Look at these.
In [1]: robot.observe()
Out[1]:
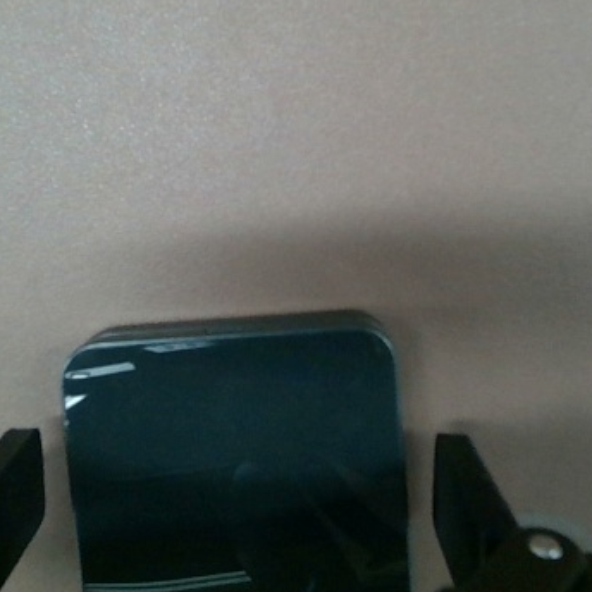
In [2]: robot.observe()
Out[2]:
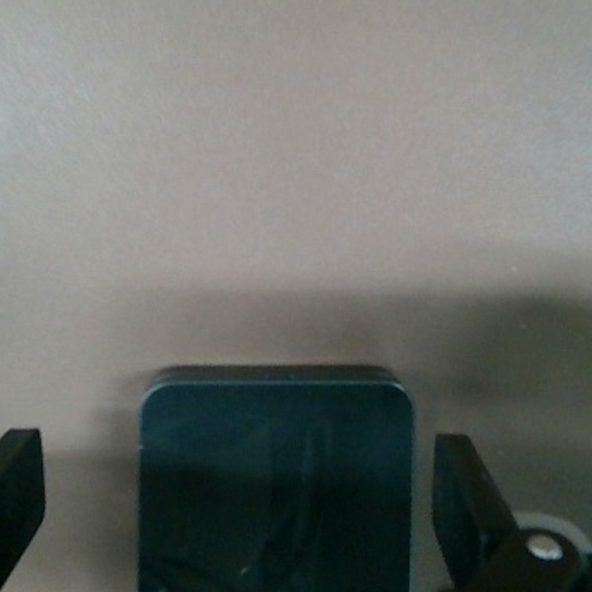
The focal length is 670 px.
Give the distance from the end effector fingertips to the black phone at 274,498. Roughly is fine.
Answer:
2 cm
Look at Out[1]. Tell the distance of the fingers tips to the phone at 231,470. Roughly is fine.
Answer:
2 cm
